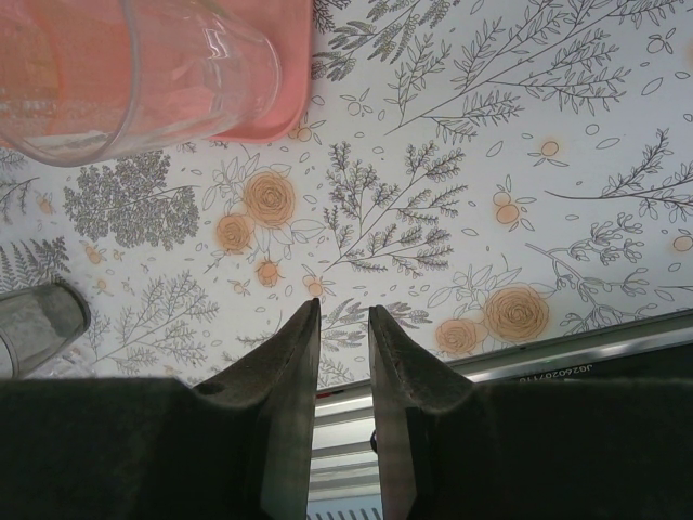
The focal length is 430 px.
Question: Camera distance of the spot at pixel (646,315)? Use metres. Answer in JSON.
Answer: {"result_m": 0.249}

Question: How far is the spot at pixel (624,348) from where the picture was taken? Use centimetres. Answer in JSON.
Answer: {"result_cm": 25.9}

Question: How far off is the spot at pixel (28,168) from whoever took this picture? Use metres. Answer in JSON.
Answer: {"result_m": 0.352}

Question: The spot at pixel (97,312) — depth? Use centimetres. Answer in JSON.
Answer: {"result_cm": 38.1}

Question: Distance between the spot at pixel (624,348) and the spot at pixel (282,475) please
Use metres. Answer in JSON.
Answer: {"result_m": 0.258}

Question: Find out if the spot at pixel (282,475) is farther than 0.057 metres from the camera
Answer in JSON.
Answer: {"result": true}

